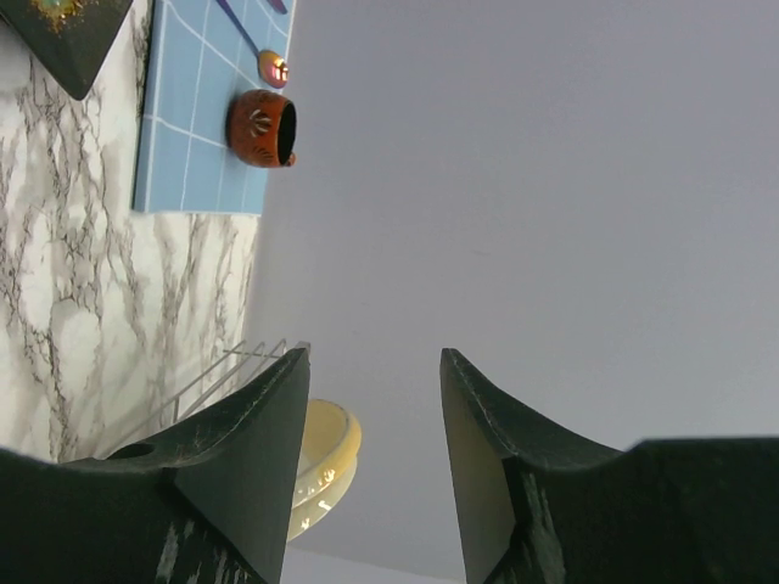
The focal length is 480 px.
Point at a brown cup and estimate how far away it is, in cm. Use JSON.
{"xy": [261, 118], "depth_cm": 49.2}
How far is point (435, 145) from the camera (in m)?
0.67
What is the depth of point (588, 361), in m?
0.69
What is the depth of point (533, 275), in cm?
68.4
